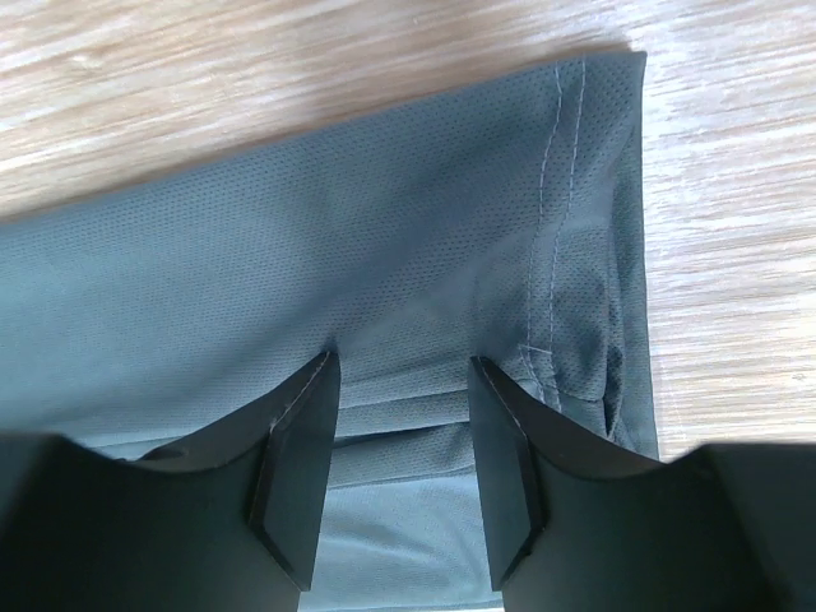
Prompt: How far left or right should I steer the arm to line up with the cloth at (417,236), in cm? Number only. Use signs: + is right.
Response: 0.5

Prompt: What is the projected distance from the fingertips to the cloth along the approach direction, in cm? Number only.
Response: 1.9

